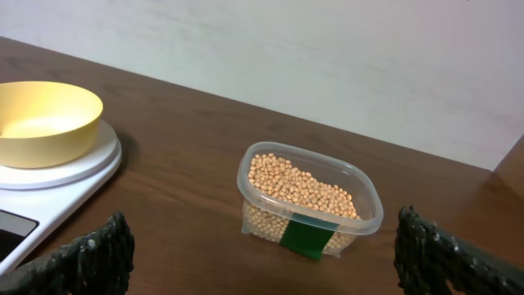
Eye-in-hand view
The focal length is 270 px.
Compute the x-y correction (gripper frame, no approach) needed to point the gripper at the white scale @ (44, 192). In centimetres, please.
Left 21.2 cm, down 7.8 cm
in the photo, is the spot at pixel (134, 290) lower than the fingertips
Yes
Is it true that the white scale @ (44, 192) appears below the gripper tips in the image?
No
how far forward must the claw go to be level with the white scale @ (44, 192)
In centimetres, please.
~14.3 cm
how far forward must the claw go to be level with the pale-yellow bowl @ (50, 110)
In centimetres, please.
~22.4 cm
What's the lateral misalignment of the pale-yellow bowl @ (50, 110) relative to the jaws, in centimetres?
Left 24.7 cm
